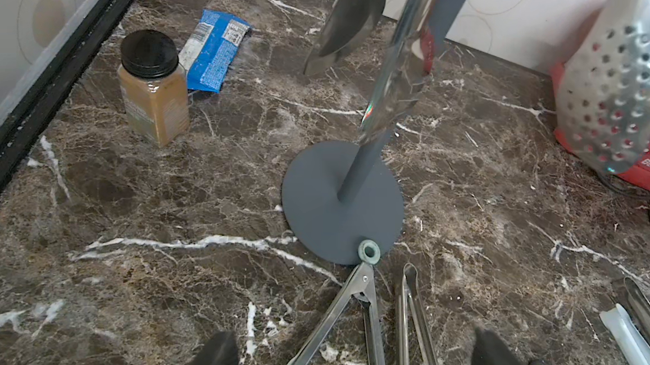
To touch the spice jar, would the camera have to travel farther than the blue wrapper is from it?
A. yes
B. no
B
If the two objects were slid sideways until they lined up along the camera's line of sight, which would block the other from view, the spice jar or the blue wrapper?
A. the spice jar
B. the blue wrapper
A
